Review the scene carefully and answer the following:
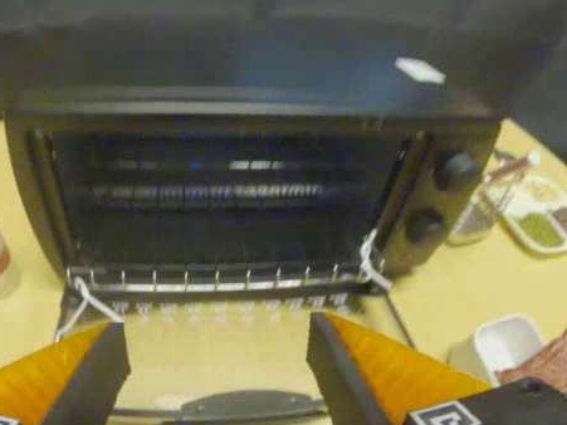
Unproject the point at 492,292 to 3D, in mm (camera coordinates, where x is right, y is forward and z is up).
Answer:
(219, 374, -101)

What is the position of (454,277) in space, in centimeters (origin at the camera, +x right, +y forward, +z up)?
(17.8, 38.7, -8.0)

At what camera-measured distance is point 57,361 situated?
0.11 metres

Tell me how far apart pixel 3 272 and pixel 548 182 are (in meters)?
0.71

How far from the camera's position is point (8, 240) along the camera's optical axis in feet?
1.07

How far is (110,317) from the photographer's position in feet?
0.95

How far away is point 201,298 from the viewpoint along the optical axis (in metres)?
0.32

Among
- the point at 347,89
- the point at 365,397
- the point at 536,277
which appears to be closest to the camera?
the point at 365,397

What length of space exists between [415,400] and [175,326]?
9.50 inches

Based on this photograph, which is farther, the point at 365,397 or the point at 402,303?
the point at 402,303

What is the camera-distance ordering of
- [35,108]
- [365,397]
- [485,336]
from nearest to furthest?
[365,397]
[35,108]
[485,336]

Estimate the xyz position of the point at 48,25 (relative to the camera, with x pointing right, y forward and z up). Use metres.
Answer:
(-0.316, 0.423, 0.285)

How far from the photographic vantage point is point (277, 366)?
0.941 ft

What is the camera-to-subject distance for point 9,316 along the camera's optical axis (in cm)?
26.9

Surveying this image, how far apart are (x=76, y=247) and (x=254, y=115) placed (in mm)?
177

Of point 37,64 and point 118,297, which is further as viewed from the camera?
point 37,64

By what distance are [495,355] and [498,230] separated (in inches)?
7.81

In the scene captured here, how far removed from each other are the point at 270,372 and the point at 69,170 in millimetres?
225

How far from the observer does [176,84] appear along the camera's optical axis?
0.23 metres

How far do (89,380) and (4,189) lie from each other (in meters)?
0.40

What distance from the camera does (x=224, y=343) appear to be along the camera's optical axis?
0.969 feet

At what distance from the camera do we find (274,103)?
23.2 cm

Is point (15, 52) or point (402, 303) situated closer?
point (402, 303)
